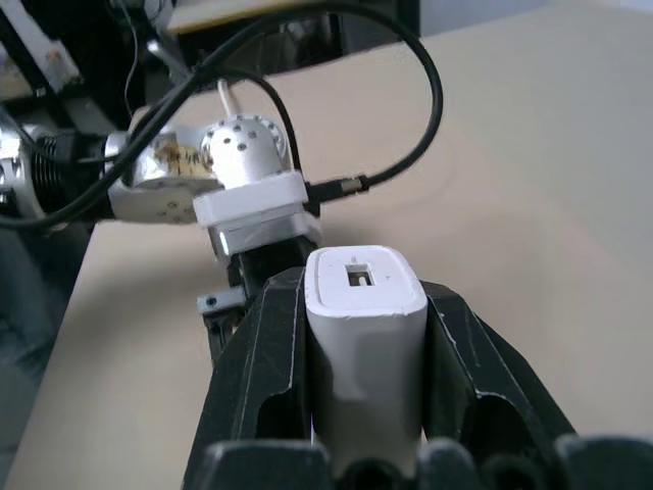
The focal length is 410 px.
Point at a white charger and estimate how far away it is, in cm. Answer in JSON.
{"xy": [363, 293], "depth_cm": 7.2}
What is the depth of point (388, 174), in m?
0.202
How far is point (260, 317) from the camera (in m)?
0.071
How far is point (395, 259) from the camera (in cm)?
8.5
